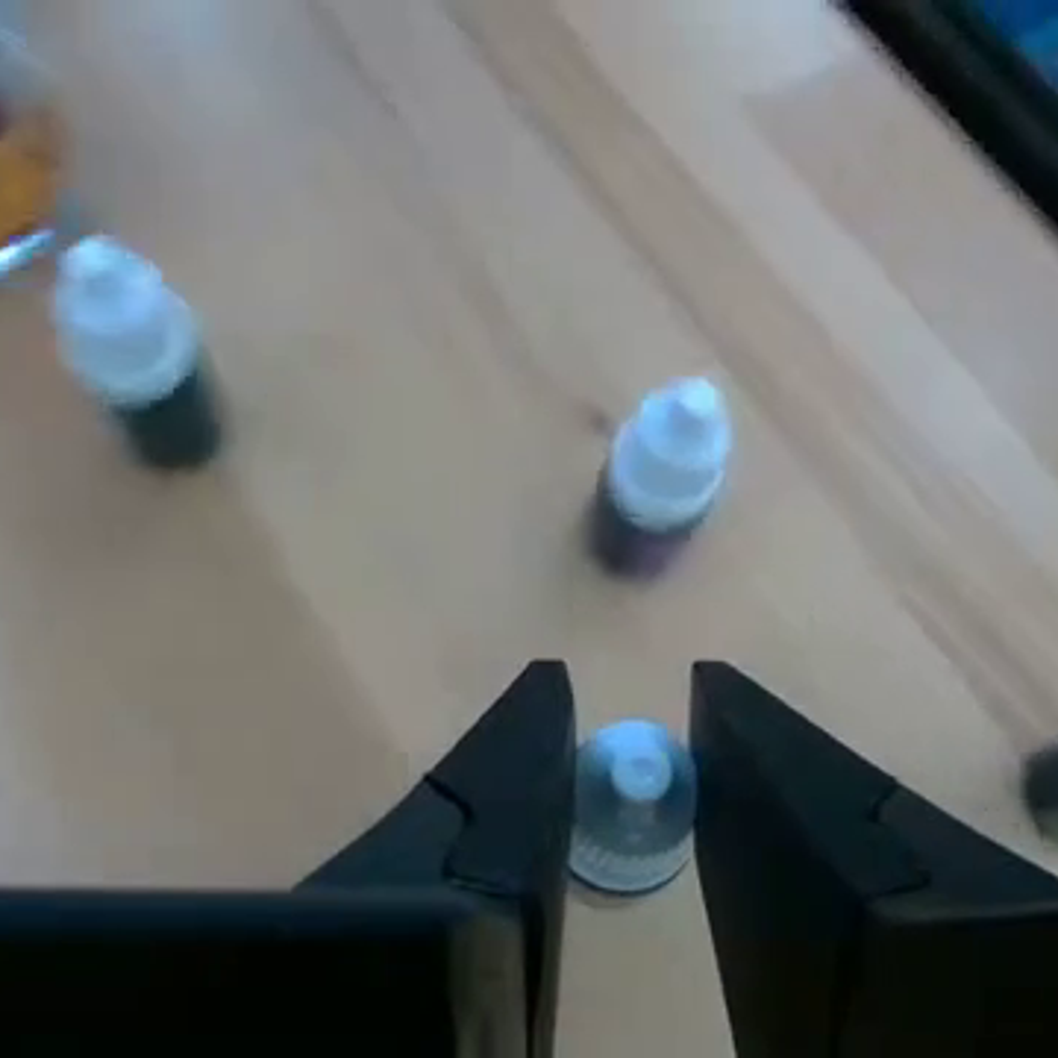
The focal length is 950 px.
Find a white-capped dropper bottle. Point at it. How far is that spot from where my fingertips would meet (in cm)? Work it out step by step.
Where the fingertips would meet: pixel (623, 704), depth ~ 11.0 cm
White-capped dropper bottle: pixel (665, 471), depth ~ 13.9 cm
Forward = object depth - fingertip depth = 13.9 - 11.0 = 2.9 cm
Right of the fingertips ~ 0.9 cm
Down from the fingertips ~ -2.9 cm
Distance = sqrt(forward**2 + right**2 + down**2) = sqrt(2.9**2 + 0.9**2 + (-2.9)**2) = 4.2 cm
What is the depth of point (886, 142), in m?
0.223
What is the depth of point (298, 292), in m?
0.189
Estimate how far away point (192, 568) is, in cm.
16.5
